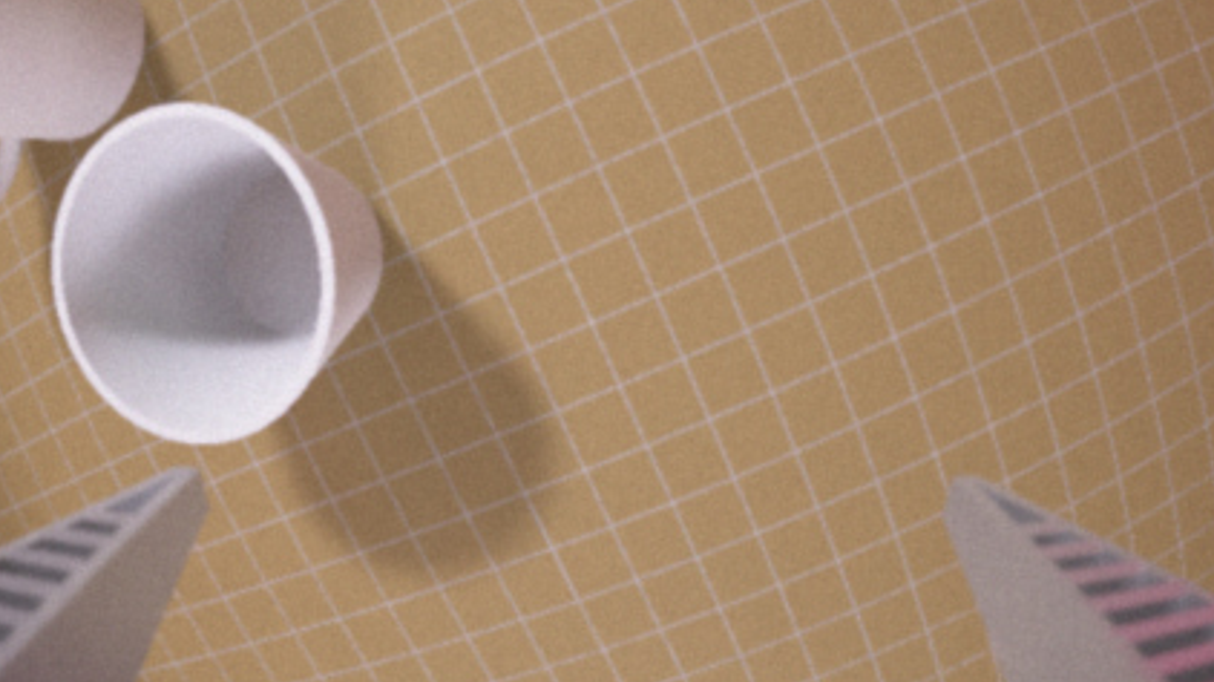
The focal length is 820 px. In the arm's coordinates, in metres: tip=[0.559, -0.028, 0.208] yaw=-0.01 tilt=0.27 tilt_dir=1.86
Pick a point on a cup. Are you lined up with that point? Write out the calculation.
Cup: at (208, 271)
Where the gripper would land: (619, 316)
Gap right in the picture ≈ -0.139 m
Gap up in the picture ≈ 0.014 m
Picture right, in the arm's axes = (cos(yaw), sin(yaw)) = (cos(-0.01), sin(-0.01)) = (1.000, -0.010)
Picture up, in the arm's axes = (-sin(yaw), cos(yaw)) = (0.010, 1.000)
Move = gap right × picture right + gap up × picture up = -0.139 × (1.000, -0.010) + 0.014 × (0.010, 1.000) = (-0.139, 0.015) m
Goal = tip + move = (0.559, -0.028) + (-0.139, 0.015) = (0.420, -0.013) m
Length of the move = √((-0.139)² + 0.015²) = 0.140 m
Lined up (within 0.02 m)? 0.140 ≥ 0.02, so no
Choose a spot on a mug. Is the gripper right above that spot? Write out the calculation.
Mug: at (10, 56)
Where the gripper would land: (619, 316)
Gap right in the picture ≈ -0.180 m
Gap up in the picture ≈ 0.085 m
Picture right, in the arm's axes = (cos(yaw), sin(yaw)) = (cos(-0.01), sin(-0.01)) = (1.000, -0.010)
Picture up, in the arm's axes = (-sin(yaw), cos(yaw)) = (0.010, 1.000)
Move = gap right × picture right + gap up × picture up = -0.180 × (1.000, -0.010) + 0.085 × (0.010, 1.000) = (-0.179, 0.087) m
Goal = tip + move = (0.559, -0.028) + (-0.179, 0.087) = (0.380, 0.059) m
Length of the move = √((-0.179)² + 0.087²) = 0.199 m
Lined up (within 0.02 m)? 0.199 ≥ 0.02, so no
